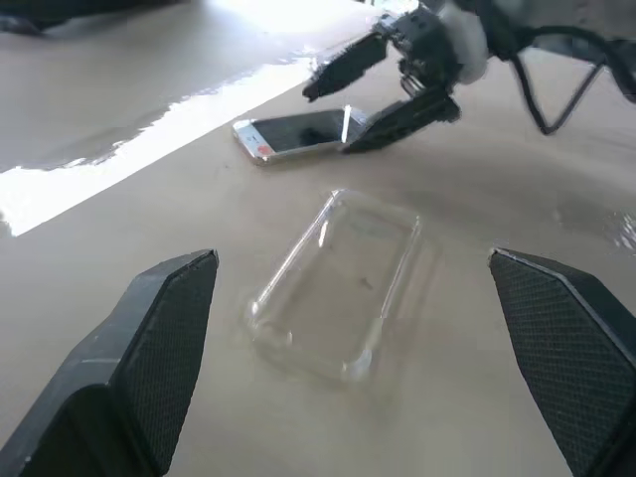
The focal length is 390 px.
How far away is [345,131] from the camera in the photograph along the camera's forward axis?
0.985 feet

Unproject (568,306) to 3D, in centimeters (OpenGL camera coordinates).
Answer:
(4.6, -1.2, -7.2)

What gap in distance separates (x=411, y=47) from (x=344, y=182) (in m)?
0.09

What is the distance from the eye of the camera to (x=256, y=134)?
0.28 metres

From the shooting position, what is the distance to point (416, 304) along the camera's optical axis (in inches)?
7.75

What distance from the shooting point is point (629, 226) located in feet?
0.87

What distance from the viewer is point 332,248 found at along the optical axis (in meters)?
0.22

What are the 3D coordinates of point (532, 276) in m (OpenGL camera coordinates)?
(0.046, -0.008, -0.084)

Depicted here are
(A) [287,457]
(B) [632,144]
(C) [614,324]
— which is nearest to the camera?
(C) [614,324]

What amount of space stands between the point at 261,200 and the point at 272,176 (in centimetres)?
2.6

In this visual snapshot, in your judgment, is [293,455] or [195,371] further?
[293,455]

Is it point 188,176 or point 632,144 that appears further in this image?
point 632,144

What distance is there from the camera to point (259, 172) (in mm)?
256

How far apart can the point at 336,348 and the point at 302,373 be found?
0.064ft

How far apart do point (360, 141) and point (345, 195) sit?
54 millimetres

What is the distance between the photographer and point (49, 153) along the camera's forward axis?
24.0 centimetres

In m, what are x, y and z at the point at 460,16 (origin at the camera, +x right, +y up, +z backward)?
(0.087, 0.138, -0.238)

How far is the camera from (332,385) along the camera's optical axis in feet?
0.52

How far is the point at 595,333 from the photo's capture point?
0.07 m

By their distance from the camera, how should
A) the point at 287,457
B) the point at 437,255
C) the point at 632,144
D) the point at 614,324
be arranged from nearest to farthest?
the point at 614,324 → the point at 287,457 → the point at 437,255 → the point at 632,144

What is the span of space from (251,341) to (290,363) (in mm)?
19

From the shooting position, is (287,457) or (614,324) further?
(287,457)

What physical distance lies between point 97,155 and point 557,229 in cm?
30.1
